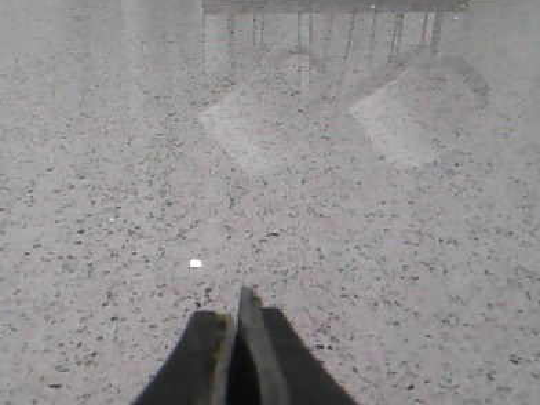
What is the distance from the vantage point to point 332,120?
0.346 m

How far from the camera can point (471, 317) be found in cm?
21.7

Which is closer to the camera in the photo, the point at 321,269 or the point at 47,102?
the point at 321,269

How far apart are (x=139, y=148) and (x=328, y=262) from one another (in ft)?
0.387

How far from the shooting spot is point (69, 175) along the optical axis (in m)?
0.285

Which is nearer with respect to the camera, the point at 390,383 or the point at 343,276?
the point at 390,383

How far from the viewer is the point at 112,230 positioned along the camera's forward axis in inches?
9.82

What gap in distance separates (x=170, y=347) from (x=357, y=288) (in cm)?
6.6

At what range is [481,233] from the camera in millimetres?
259

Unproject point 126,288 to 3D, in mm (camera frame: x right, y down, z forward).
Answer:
(-47, 28, 221)

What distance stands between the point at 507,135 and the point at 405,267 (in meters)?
0.132

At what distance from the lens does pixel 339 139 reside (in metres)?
0.326

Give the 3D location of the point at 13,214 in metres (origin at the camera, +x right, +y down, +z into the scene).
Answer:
(-0.099, 0.005, 0.257)

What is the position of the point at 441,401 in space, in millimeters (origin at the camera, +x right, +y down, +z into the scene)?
(46, 53, 186)

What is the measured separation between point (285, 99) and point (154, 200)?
0.406 feet

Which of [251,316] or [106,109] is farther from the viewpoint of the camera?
[106,109]

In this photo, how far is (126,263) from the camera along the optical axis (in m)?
0.232

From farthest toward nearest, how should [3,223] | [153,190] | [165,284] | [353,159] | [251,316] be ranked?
[353,159], [153,190], [3,223], [165,284], [251,316]

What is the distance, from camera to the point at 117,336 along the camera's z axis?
0.201m

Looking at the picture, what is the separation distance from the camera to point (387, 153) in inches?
12.41

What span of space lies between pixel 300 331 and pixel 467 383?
1.91 inches

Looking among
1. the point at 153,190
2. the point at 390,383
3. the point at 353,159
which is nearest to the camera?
the point at 390,383

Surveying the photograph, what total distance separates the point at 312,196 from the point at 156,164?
71 millimetres
